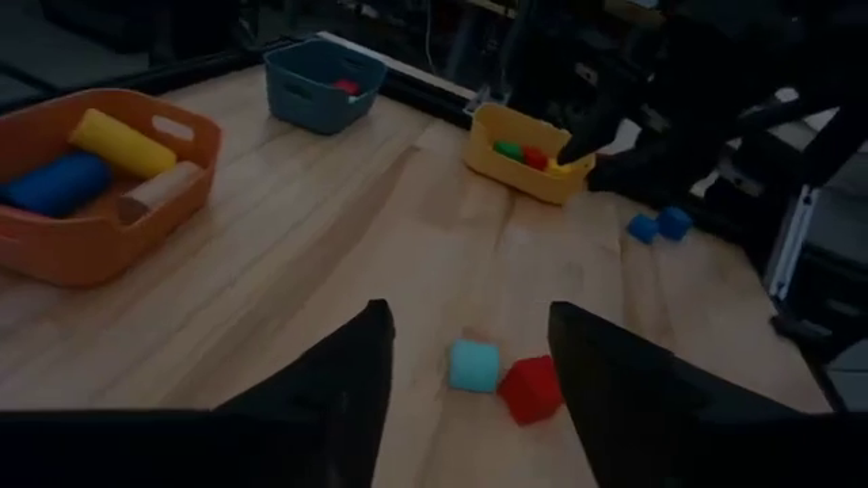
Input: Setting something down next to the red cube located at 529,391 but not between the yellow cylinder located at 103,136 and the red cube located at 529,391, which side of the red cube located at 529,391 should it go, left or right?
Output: right
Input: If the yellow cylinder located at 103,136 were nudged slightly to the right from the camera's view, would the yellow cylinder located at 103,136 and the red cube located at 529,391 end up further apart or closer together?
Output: closer together
